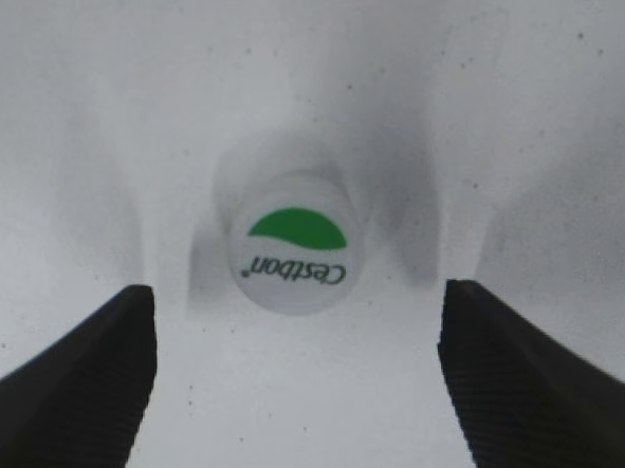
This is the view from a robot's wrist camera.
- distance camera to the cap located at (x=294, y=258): 111mm
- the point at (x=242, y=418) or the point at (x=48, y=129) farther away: The point at (x=242, y=418)
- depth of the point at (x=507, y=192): 117mm
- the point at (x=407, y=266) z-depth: 124mm
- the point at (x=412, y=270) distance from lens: 124mm
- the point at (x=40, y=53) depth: 107mm
